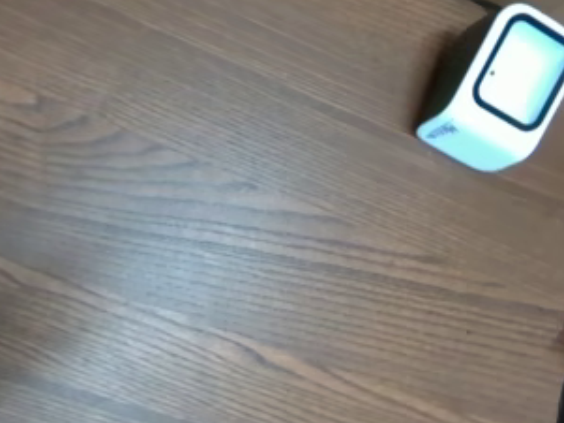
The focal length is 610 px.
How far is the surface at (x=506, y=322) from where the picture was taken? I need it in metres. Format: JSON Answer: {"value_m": 0.582}
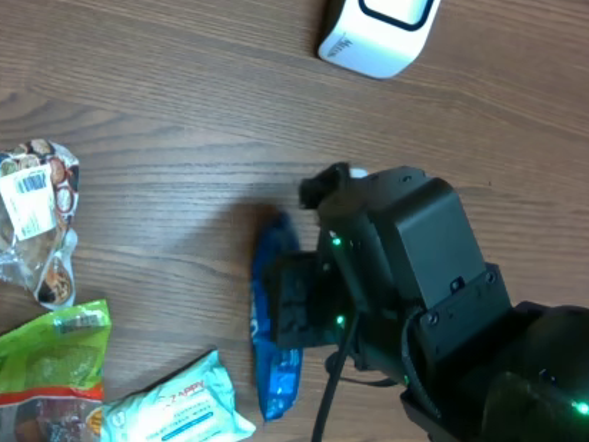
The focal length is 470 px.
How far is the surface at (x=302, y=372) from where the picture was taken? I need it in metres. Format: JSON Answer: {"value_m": 0.466}
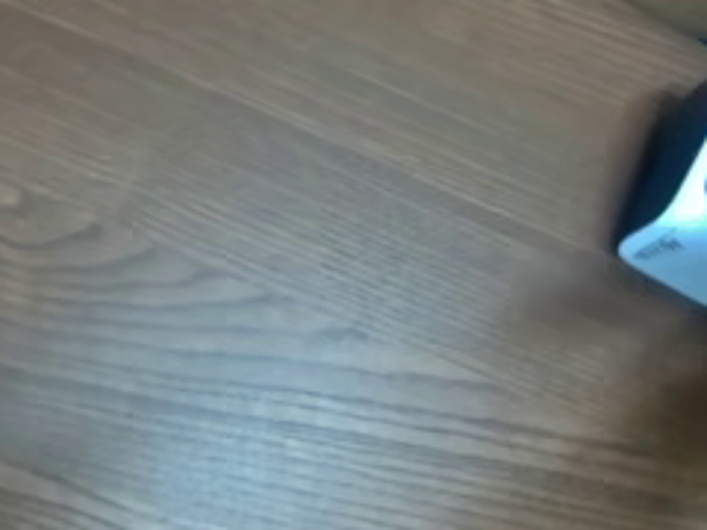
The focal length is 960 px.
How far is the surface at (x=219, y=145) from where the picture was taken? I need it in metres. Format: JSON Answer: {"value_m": 0.499}
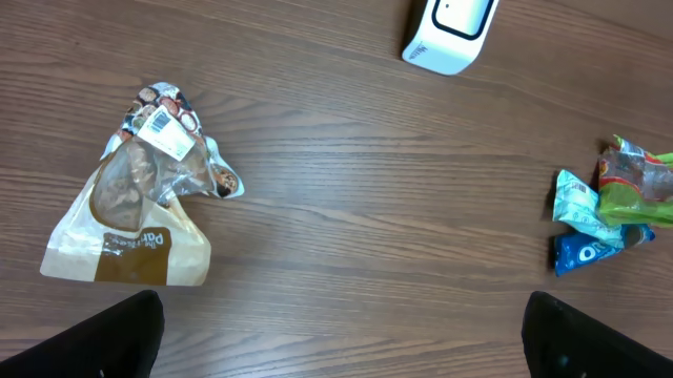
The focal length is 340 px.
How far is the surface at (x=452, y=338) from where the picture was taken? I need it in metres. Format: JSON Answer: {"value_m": 0.483}
